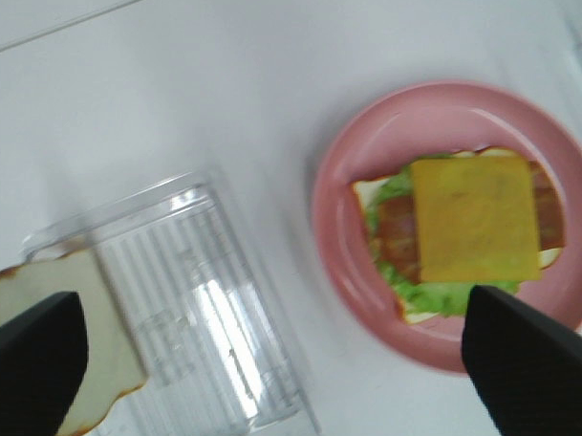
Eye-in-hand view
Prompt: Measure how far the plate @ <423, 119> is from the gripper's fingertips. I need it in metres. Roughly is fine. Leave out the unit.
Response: 0.28

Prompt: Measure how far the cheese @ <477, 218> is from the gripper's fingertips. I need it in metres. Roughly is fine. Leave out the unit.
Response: 0.24

